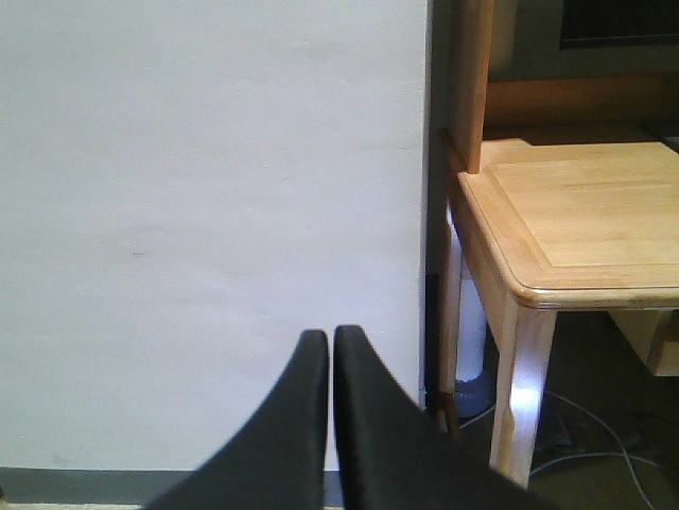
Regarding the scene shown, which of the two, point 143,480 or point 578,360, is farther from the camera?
point 578,360

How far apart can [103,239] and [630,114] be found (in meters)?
0.900

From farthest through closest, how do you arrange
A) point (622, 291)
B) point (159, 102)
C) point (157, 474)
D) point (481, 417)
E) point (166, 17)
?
point (481, 417) → point (157, 474) → point (159, 102) → point (166, 17) → point (622, 291)

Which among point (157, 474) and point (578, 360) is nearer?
point (157, 474)

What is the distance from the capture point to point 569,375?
4.545ft

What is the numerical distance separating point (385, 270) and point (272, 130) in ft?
0.922

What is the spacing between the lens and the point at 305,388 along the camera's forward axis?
0.296 ft

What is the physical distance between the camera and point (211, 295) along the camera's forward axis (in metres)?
0.875

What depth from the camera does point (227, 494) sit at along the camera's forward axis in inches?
2.39

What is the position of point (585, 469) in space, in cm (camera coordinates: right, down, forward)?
(55.2, 50.8, 114.9)

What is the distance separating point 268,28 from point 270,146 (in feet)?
0.515

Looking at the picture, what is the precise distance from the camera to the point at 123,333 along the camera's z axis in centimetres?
92.3

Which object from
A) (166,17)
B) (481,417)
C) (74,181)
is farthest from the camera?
(481,417)

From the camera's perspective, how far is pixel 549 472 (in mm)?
1147

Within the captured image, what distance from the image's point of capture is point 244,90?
72.0 cm

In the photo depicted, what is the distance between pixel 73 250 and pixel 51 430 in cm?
43.7

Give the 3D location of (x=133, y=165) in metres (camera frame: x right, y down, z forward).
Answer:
(-0.288, -0.100, 0.778)

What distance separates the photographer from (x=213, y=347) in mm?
925

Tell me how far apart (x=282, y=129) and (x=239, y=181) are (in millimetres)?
105

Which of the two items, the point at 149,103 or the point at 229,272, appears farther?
the point at 229,272

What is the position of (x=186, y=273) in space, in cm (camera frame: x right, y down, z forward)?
(-23.2, 6.5, 85.9)

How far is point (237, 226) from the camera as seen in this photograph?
814 mm

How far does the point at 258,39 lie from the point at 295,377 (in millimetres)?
662
